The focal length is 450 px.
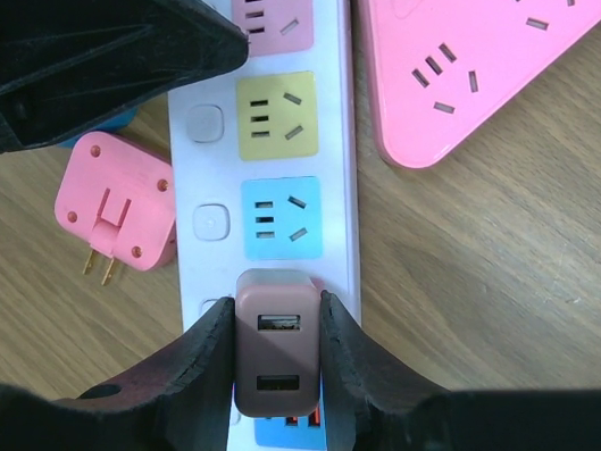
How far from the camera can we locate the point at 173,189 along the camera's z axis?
0.207m

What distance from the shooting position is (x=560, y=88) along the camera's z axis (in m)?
0.185

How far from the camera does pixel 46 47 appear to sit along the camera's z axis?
0.392 ft

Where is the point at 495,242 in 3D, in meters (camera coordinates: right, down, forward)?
(0.084, 0.007, 0.194)

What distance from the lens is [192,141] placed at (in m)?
0.190

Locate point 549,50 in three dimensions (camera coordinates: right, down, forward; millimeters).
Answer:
(87, -61, 159)

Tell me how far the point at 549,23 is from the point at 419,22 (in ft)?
0.144

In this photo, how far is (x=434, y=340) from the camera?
0.663ft

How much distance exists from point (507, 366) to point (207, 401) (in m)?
0.156

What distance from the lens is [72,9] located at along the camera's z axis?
0.378 feet

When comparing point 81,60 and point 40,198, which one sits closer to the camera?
point 81,60

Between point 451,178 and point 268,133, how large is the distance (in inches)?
3.20

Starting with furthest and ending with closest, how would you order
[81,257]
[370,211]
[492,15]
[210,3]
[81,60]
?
[81,257]
[370,211]
[210,3]
[492,15]
[81,60]

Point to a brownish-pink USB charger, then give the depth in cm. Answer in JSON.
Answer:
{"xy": [276, 352], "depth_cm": 12.4}

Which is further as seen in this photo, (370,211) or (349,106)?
(370,211)

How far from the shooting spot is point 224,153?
0.615 feet

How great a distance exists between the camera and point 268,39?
0.591 ft

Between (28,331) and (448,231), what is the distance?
23.5 centimetres
